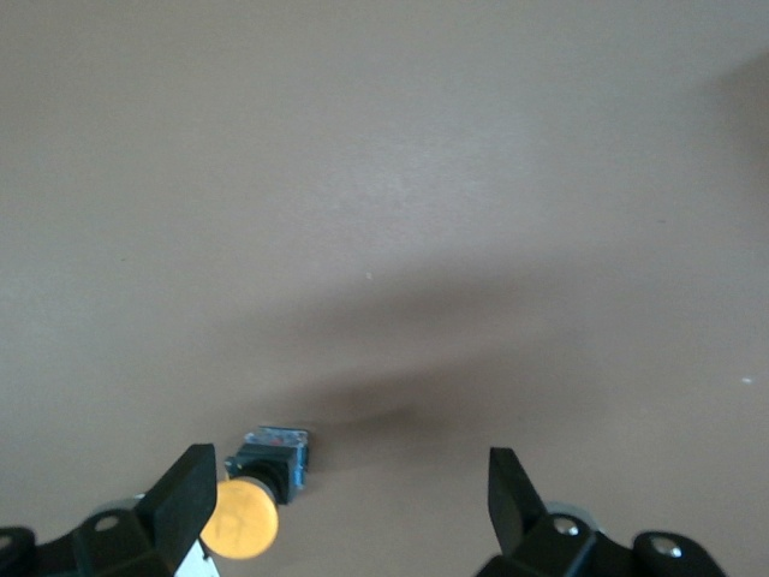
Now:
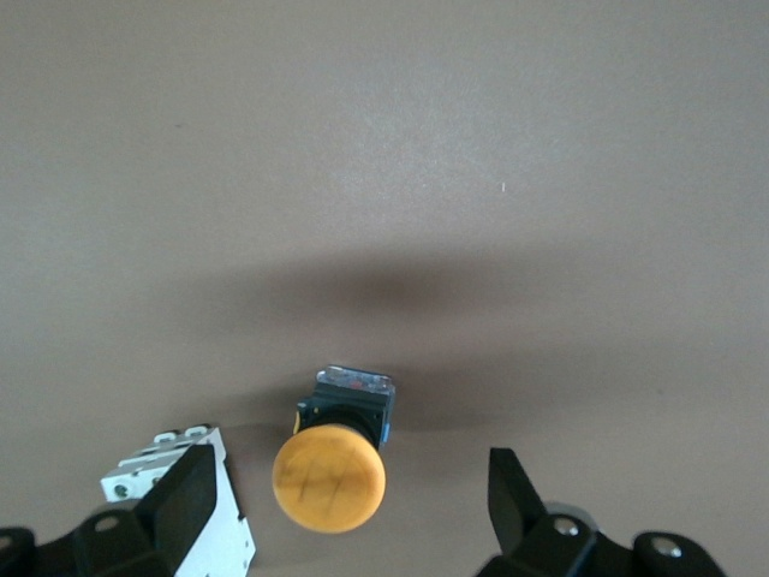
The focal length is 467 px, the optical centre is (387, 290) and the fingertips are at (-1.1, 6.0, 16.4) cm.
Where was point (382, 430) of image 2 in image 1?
[291, 476]
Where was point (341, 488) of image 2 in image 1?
[244, 525]
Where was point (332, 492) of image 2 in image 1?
[238, 528]
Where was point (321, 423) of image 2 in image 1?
[240, 476]
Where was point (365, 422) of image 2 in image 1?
[273, 473]
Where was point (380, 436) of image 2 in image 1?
[288, 481]
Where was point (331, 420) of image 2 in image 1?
[246, 473]
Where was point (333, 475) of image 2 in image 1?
[237, 516]
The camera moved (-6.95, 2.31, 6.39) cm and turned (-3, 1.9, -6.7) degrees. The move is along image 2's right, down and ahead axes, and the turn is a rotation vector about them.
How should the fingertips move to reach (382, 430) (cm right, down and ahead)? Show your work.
Same point in image 1: (291, 476)
Lens distortion: small
With the camera's turn undone = (291, 476) rotated by (3, -1.9, 6.7) degrees = (257, 437)
Disparity in x = 257 - 382 = -125 px
Pixels from centre = 257 - 387 = -130 px
Depth = (focal length * move right - pixels from centre * move ahead) / disparity = (467 * (-6.95) - (-130) * 6.39) / (-125) = (-3245.65 - (-830.7)) / (-125) = -2414.95 / (-125) = 19.3 cm
Right of the camera = (x - centre x) * depth / focal length = (382 - 387) * 19.3 / 467 = -0.2 cm
Down from the camera = (y - centre y) * depth / focal length = (430 - 290) * 19.3 / 467 = 5.8 cm
Offset = (right, down, depth) - fingertips = (-0.2, 5.8, 19.3) - (-1.1, 6.0, 16.4) = (0.9, -0.2, 2.9) cm
Would the fingertips close on that exact spot? no
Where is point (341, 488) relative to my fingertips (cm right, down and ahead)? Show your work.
Same point in image 1: (244, 525)
Lens distortion: small
With the camera's turn undone = (244, 525) rotated by (3, -1.9, 6.7) degrees = (206, 479)
Disparity in x = 206 - 341 = -135 px
Pixels from centre = 206 - 387 = -181 px
Depth = (focal length * move right - pixels from centre * move ahead) / disparity = (467 * (-6.95) - (-181) * 6.39) / (-135) = (-3245.65 - (-1156.59)) / (-135) = -2089.06 / (-135) = 15.5 cm
Right of the camera = (x - centre x) * depth / focal length = (341 - 387) * 15.5 / 467 = -1.5 cm
Down from the camera = (y - centre y) * depth / focal length = (488 - 290) * 15.5 / 467 = 6.6 cm
Offset = (right, down, depth) - fingertips = (-1.5, 6.6, 15.5) - (-1.1, 6.0, 16.4) = (-0.4, 0.6, -0.9) cm
Would the fingertips close on that exact spot? yes
